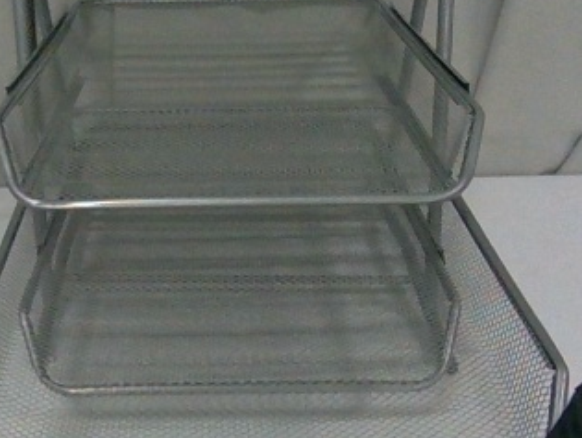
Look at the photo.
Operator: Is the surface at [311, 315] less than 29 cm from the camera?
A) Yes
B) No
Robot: B)
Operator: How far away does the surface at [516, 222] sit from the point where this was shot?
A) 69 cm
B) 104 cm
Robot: A)
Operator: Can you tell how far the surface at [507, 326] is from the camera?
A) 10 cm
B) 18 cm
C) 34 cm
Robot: C)
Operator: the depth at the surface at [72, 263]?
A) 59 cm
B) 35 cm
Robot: A)
